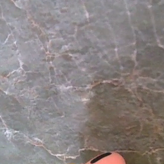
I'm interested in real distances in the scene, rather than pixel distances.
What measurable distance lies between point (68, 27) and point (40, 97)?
30 millimetres

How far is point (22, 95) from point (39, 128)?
1.5 cm

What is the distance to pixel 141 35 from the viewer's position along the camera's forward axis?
0.222 feet

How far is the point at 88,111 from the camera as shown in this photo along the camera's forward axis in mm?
86

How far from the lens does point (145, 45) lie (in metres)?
0.068

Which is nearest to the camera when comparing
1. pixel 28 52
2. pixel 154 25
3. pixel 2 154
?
pixel 154 25

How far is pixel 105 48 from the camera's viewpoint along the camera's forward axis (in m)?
0.074

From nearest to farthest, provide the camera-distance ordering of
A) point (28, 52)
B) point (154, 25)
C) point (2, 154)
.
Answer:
point (154, 25) → point (28, 52) → point (2, 154)

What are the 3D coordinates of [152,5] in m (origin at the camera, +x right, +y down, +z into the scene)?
(0.018, -0.020, 0.064)

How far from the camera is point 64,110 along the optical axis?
0.295 ft

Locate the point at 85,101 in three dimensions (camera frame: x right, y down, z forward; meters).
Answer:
(0.001, 0.007, 0.085)

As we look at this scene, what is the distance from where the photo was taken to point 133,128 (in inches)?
3.18

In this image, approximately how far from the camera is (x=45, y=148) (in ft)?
0.336

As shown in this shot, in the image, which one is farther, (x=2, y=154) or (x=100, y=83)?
(x=2, y=154)

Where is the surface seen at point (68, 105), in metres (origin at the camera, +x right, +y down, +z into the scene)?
(-0.005, 0.008, 0.089)

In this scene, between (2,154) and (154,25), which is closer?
(154,25)

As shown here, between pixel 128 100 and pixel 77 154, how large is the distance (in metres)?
0.033

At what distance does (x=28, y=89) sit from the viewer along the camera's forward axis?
0.306 feet

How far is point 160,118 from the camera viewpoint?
7.5 centimetres

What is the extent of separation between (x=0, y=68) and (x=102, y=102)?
41 millimetres

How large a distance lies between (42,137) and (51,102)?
0.018 metres

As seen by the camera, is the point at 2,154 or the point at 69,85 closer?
the point at 69,85
